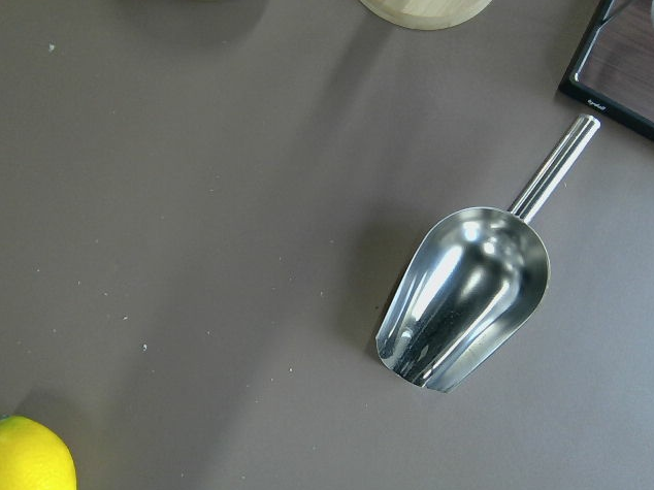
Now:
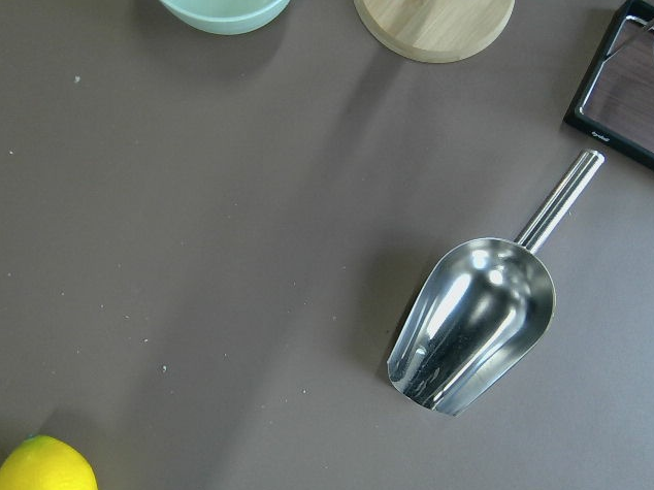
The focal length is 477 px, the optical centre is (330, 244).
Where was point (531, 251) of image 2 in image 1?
[525, 220]
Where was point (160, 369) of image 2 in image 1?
[141, 348]
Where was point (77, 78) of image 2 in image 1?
[52, 47]
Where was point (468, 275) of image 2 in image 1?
[460, 248]
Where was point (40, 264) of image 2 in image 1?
[15, 240]
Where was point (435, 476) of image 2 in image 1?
[427, 455]
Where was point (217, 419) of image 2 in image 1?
[200, 398]
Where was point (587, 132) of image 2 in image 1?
[583, 100]
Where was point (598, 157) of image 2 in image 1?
[594, 122]
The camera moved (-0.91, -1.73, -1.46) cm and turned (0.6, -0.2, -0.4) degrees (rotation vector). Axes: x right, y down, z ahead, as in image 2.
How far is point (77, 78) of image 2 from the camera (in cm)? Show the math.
In image 1: (52, 47)
Lens distortion: small
Corrected for the turn = (52, 47) rotated by (-0.6, 0.2, 0.4) degrees = (57, 51)
Parallax in y = 51 − 78 = -27 px
Pixels from centre = 51 − 244 = -193 px
Depth = (focal length × move down − pixels from centre × move ahead) ÷ parallax = (477 × (-1.73) − (-193) × (-1.46)) ÷ (-27) = (-825.21 − 281.78) ÷ (-27) = -1106.99 ÷ (-27) = 41.0 cm
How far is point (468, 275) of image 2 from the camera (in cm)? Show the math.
In image 1: (460, 248)
Lens distortion: small
Corrected for the turn = (460, 248) rotated by (-0.6, 0.2, 0.4) degrees = (462, 254)
Parallax in y = 254 − 275 = -21 px
Pixels from centre = 254 − 244 = 10 px
Depth = (focal length × move down − pixels from centre × move ahead) ÷ parallax = (477 × (-1.73) − 10 × (-1.46)) ÷ (-21) = (-825.21 − (-14.6)) ÷ (-21) = -810.61 ÷ (-21) = 38.6 cm
